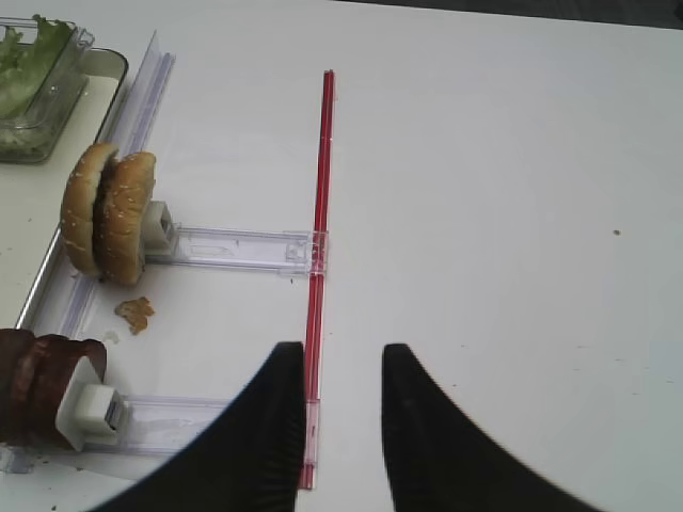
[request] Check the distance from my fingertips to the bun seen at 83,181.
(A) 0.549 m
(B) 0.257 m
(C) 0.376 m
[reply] B
